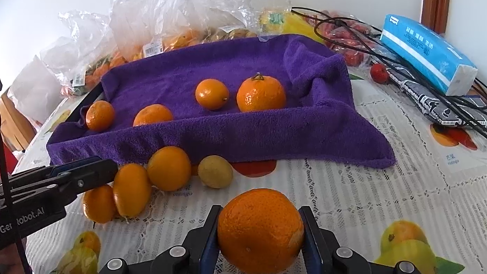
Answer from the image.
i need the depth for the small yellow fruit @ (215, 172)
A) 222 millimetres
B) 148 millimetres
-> B
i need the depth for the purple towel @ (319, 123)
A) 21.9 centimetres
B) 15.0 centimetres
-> B
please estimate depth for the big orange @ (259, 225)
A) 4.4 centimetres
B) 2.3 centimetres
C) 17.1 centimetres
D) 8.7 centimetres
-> D
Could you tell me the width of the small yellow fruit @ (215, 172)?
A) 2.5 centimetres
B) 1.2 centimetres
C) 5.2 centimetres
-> A
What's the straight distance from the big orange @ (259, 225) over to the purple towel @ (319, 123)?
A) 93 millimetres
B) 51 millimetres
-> A
